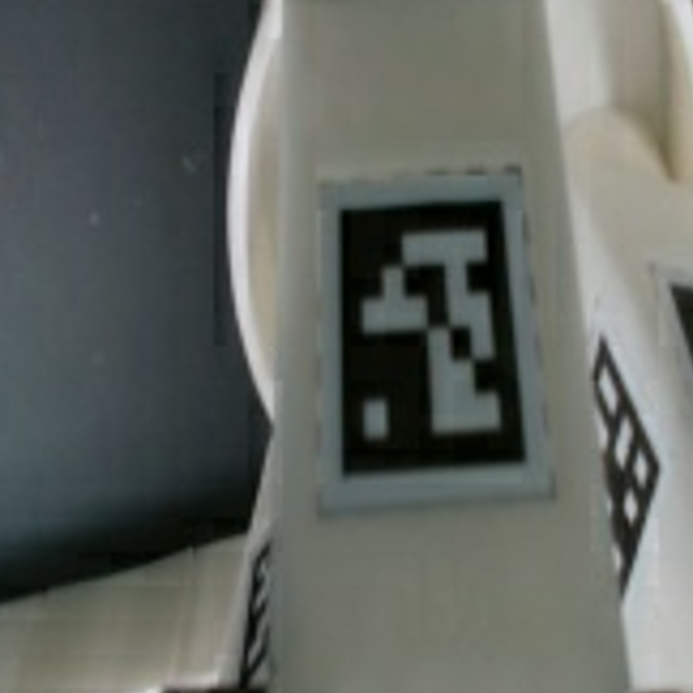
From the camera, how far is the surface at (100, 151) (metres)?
The camera is 0.174m from the surface at (100, 151).
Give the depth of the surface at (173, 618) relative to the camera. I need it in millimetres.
I'd estimate 208mm.
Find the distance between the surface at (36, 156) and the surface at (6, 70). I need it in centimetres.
~1.3cm
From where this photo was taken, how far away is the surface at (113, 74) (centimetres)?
Approximately 16.7cm.
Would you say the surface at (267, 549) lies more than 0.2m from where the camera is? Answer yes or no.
no
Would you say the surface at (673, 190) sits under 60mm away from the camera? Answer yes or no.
no
